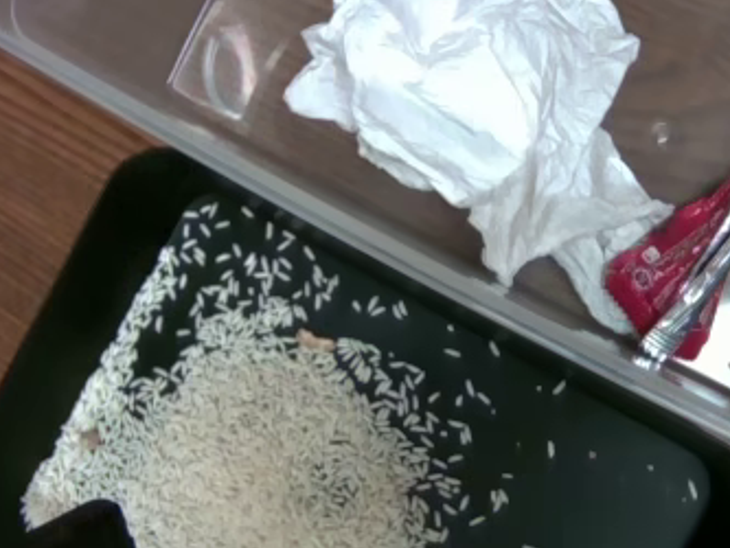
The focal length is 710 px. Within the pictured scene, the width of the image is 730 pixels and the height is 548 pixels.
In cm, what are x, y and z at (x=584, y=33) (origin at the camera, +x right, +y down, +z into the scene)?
(8.3, -9.1, 26.3)

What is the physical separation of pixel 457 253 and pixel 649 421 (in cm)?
10.2

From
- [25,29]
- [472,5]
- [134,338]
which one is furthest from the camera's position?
[134,338]

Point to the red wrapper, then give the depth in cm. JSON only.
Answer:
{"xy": [654, 268], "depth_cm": 25.1}

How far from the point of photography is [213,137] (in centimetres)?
32.3

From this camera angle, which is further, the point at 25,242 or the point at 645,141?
the point at 25,242

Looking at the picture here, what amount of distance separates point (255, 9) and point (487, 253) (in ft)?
0.53

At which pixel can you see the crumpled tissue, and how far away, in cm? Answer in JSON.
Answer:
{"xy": [463, 58], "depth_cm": 26.8}

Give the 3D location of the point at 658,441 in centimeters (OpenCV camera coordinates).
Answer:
(11.5, 6.6, 26.4)

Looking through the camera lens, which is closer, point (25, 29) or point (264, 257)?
point (25, 29)

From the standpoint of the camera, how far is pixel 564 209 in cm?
24.4

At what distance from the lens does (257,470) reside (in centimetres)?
30.6

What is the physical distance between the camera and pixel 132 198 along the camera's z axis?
0.993 ft

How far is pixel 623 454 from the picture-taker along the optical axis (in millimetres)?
266

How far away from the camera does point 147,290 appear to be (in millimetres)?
329

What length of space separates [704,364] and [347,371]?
0.473 feet

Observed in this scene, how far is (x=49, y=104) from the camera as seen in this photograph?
1.170ft

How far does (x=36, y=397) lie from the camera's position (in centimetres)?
31.7

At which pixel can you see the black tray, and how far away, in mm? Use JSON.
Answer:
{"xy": [652, 531], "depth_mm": 261}

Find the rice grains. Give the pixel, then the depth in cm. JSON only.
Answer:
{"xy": [277, 487], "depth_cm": 30.3}

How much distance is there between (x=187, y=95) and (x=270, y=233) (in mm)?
74
